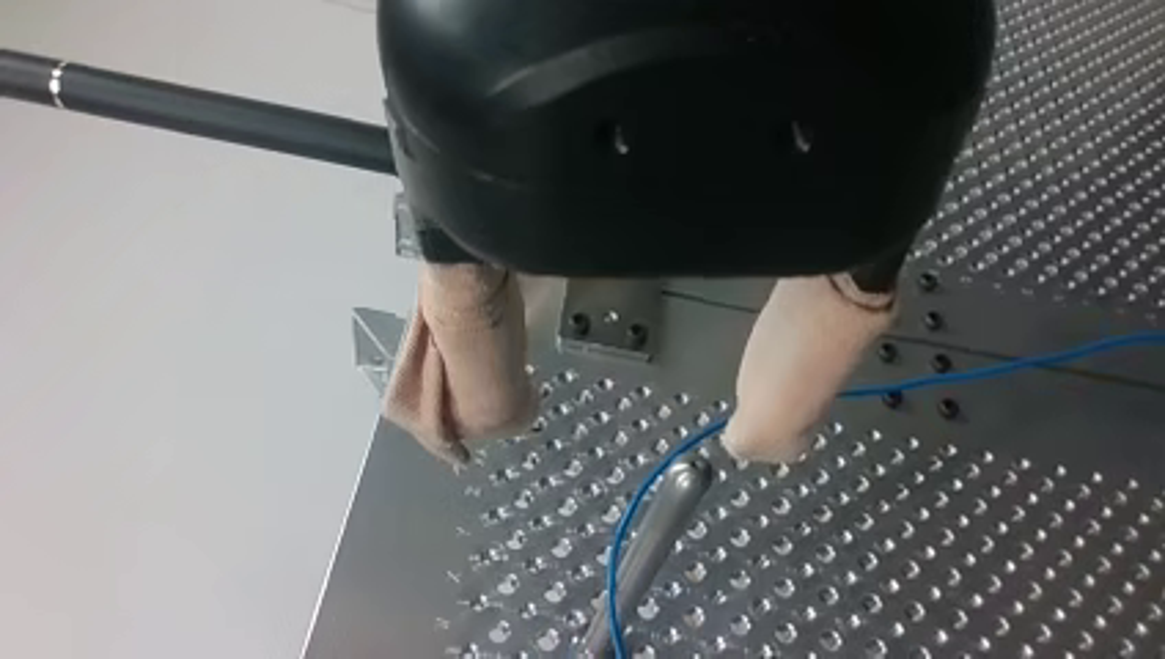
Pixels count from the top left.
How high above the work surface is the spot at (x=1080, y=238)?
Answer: Its height is 0.0 cm.
